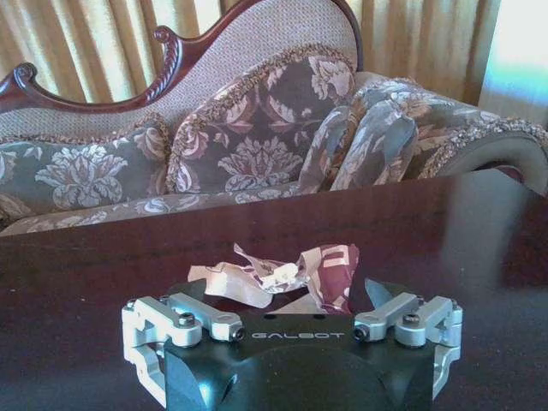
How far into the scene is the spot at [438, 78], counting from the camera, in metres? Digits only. 2.11
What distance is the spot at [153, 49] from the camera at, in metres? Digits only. 1.79
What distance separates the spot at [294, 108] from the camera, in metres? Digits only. 1.22
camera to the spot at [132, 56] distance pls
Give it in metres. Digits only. 1.79
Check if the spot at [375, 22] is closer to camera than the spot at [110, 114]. No.
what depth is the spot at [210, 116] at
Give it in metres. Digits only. 1.23
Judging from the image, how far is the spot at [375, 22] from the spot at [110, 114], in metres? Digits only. 1.52
